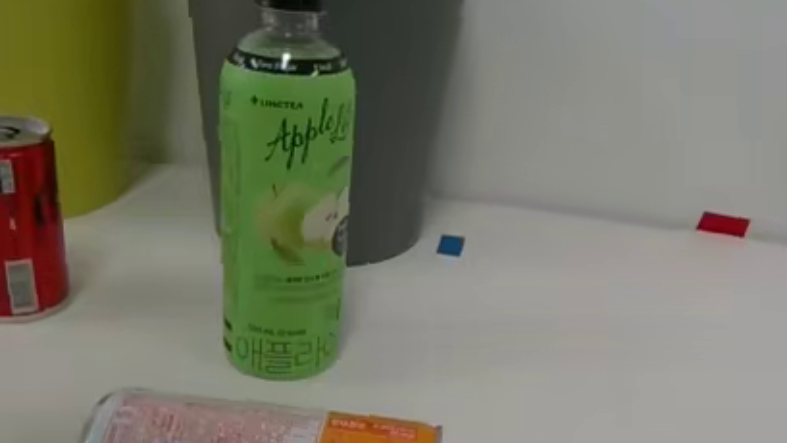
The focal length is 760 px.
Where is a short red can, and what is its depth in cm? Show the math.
Location: (33, 270)
Edges: (33, 118), (33, 316)
Size in pixels = 316 - 118 = 198 px
Actual size ≈ 10.9 cm
Distance = focal length · actual size / size in pixels = 760 · 10.9 / 198 = 41.8 cm
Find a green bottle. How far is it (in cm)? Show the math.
Location: (287, 106)
Edges: (222, 168), (349, 168)
Size in pixels = 349 - 222 = 127 px
Actual size ≈ 5.9 cm
Distance = focal length · actual size / size in pixels = 760 · 5.9 / 127 = 35.3 cm
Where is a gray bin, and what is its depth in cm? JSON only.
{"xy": [395, 4], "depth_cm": 45.6}
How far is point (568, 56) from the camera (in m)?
0.623
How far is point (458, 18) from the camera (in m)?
0.516
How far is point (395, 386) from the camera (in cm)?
40.8
